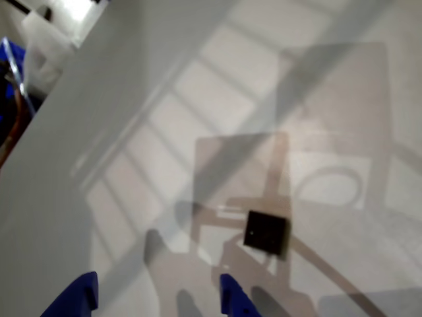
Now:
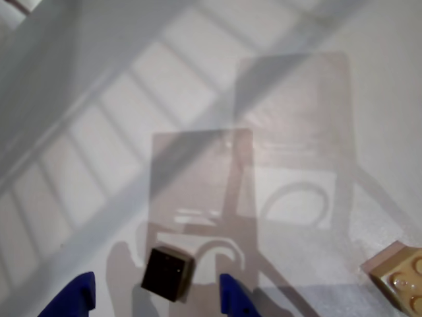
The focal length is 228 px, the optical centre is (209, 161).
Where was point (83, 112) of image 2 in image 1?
[161, 102]
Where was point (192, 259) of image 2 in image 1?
[284, 219]
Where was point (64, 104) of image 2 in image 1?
[143, 97]
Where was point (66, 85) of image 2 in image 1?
[142, 80]
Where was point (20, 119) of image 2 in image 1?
[103, 115]
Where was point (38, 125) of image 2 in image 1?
[121, 119]
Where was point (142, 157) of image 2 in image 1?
[222, 133]
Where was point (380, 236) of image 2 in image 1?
out of view
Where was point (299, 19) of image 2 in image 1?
out of view
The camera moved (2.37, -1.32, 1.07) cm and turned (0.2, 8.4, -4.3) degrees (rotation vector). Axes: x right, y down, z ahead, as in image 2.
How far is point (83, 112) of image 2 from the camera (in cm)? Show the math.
Same point in image 1: (161, 102)
Lens distortion: small
With the camera's turn undone = (161, 102) rotated by (-0.2, -8.4, 4.3) degrees = (130, 96)
Shift in x = 130 - 83 = 47 px
Pixels from centre = 130 - 209 = -79 px
Depth = (focal length * move right - pixels from centre * move ahead) / shift = (228 * 2.37 - (-79) * 1.07) / 47 = (540.36 - (-84.53)) / 47 = 624.89 / 47 = 13.3 cm
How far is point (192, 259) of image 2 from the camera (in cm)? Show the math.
Same point in image 1: (284, 219)
Lens distortion: small
With the camera's turn undone = (284, 219) rotated by (-0.2, -8.4, 4.3) degrees = (244, 222)
Shift in x = 244 - 192 = 52 px
Pixels from centre = 244 - 209 = 35 px
Depth = (focal length * move right - pixels from centre * move ahead) / shift = (228 * 2.37 - 35 * 1.07) / 52 = (540.36 - 37.45) / 52 = 502.91 / 52 = 9.7 cm
